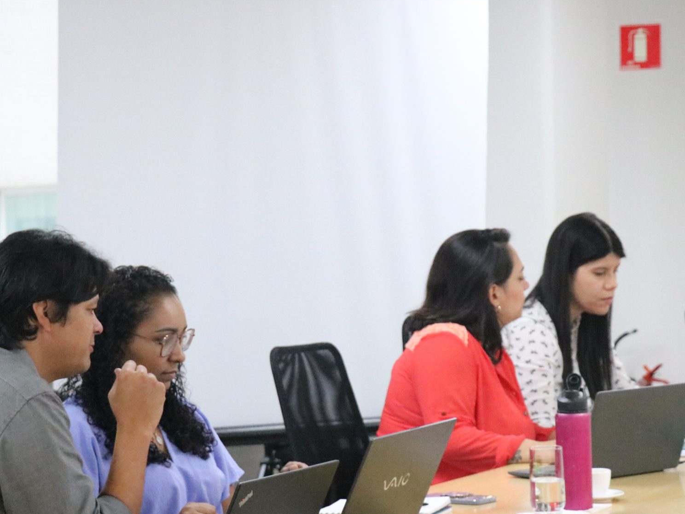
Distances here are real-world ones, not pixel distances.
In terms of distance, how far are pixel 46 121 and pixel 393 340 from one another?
149 centimetres

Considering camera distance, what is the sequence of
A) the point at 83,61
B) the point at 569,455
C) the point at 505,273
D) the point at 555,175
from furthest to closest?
the point at 555,175 → the point at 83,61 → the point at 505,273 → the point at 569,455

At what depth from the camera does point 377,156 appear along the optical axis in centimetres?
855

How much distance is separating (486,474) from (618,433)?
504 millimetres

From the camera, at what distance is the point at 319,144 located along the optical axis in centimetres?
835

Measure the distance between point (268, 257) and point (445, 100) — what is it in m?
1.06

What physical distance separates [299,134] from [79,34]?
0.97 meters

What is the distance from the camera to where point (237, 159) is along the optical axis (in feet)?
26.4

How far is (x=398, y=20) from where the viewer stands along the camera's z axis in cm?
861

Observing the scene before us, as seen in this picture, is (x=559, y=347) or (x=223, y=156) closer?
(x=559, y=347)

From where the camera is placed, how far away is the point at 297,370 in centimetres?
683

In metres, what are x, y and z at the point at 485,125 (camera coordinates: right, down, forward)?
(0.53, -0.49, 8.94)

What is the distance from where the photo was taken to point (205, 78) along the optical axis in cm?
796

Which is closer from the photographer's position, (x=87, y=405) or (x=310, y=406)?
(x=87, y=405)

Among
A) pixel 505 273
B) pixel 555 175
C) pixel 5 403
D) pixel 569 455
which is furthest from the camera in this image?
pixel 555 175

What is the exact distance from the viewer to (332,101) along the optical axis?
840 centimetres

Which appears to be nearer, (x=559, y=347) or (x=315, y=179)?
(x=559, y=347)

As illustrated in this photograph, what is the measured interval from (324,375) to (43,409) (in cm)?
309

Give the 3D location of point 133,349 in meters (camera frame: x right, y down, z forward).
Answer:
(-0.41, 0.18, 4.80)

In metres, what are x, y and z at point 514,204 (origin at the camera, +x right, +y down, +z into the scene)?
(0.72, -0.22, 10.19)

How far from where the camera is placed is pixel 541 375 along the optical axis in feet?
21.9

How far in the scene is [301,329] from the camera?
827cm

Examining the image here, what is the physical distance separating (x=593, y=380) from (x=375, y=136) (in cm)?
195
